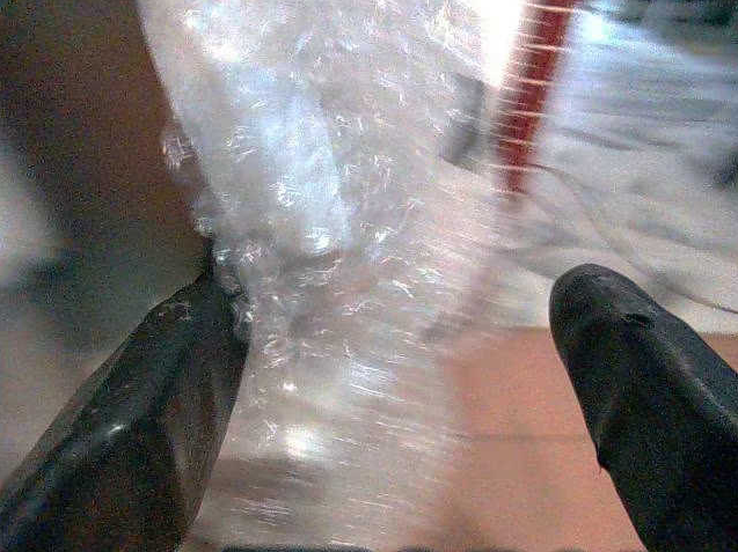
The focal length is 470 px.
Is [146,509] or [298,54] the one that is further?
[298,54]

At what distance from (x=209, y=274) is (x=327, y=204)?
26mm

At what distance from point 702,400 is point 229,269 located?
7.4cm

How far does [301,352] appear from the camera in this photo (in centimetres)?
10.0

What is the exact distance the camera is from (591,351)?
0.083m

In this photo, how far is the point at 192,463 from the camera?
7.0 centimetres

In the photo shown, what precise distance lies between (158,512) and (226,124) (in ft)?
0.203

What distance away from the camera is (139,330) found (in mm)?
71

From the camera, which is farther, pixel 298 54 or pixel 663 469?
pixel 298 54

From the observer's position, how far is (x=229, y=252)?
85 mm

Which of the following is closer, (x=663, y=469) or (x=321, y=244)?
(x=663, y=469)

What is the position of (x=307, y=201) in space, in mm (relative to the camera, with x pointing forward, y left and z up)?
(89, 12, 14)

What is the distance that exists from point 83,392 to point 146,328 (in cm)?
1.3

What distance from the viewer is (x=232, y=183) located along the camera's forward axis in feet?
0.280

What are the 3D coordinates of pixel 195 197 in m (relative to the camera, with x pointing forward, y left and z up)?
(0.087, 0.032, 0.015)

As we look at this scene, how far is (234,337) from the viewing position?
8.2 centimetres

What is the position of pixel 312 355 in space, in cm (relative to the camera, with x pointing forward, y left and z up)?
(10.3, 1.3, -1.8)

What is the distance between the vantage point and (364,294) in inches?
4.21

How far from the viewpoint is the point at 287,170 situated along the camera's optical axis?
0.284 feet

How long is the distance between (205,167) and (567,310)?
0.075 m

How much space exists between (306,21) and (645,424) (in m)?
0.088
